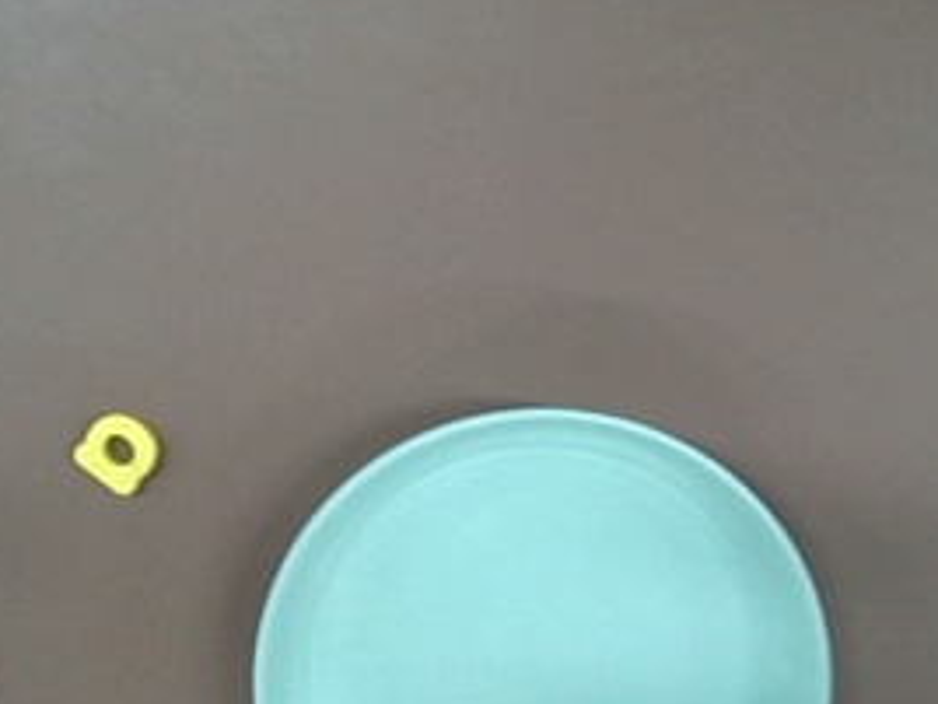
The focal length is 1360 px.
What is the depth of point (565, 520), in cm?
47.9
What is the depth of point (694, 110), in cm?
45.8
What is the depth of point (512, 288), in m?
0.469
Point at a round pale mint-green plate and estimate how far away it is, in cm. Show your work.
Pixel: (544, 642)
Opposite edges: (257, 682), (831, 682)
Apparent size = 831 - 257 = 574 px
Real size: about 20.1 cm
Depth = focal length * real size / apparent size = 1360 * 20.1 / 574 = 47.6 cm
